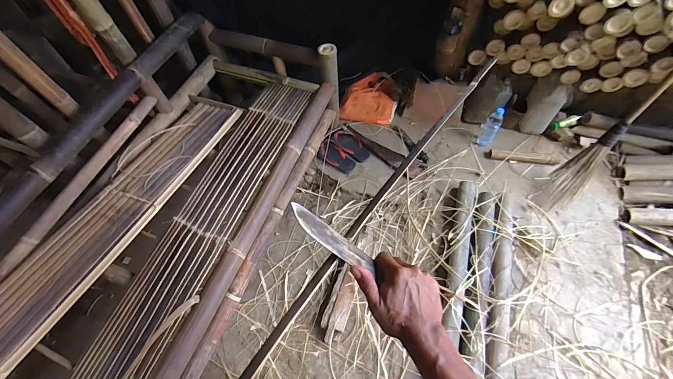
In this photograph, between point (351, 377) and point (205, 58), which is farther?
point (205, 58)

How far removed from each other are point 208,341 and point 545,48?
1.550m

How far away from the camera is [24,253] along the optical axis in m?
1.024

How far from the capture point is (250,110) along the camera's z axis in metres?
1.326

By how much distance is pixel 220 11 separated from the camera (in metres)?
1.625

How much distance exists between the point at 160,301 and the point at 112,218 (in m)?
0.345

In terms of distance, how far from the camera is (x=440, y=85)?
1.410m

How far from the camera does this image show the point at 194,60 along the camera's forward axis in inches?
56.30

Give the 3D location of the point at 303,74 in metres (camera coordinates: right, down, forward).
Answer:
(-0.173, -0.592, 1.645)

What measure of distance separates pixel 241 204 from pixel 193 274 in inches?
10.85

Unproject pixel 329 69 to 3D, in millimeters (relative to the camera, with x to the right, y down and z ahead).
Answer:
(-29, -486, 1291)

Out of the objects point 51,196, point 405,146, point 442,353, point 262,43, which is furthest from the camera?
point 405,146

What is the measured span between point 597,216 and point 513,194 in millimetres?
357

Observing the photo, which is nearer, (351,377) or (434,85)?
(351,377)

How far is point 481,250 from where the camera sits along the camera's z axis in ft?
4.053

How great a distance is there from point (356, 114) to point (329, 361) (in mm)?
1101

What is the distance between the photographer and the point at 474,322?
1.122m

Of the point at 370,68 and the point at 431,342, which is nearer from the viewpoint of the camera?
the point at 431,342

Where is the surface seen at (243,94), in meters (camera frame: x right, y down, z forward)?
(-0.502, -0.515, 1.718)

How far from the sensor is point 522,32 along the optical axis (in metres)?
1.170

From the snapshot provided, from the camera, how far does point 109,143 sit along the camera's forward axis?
1.174m

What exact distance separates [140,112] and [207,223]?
0.536 metres

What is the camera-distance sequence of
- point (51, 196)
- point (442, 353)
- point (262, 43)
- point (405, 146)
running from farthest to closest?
point (405, 146) > point (262, 43) > point (51, 196) > point (442, 353)
